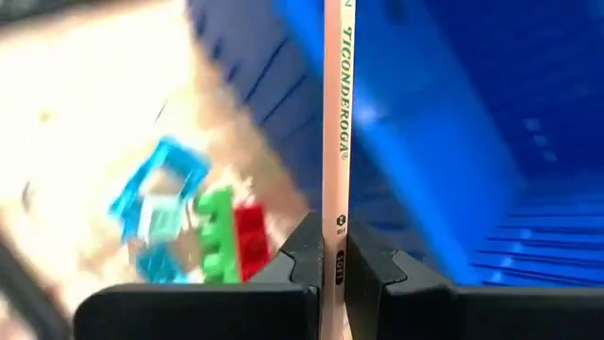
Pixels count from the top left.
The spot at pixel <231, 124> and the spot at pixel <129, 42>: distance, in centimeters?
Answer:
The segment joining the spot at pixel <231, 124> and the spot at pixel <129, 42> has a length of 14.0cm.
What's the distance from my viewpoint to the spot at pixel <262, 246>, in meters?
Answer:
From the viewpoint of this photo, the spot at pixel <262, 246> is 0.330m away.
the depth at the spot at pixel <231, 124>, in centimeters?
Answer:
The spot at pixel <231, 124> sits 36.7cm from the camera.
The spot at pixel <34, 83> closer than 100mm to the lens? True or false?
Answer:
false
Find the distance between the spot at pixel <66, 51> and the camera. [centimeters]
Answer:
The spot at pixel <66, 51> has a depth from the camera of 30.9cm.
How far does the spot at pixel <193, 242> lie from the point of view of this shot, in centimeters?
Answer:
The range from the camera to the spot at pixel <193, 242> is 32.8cm.
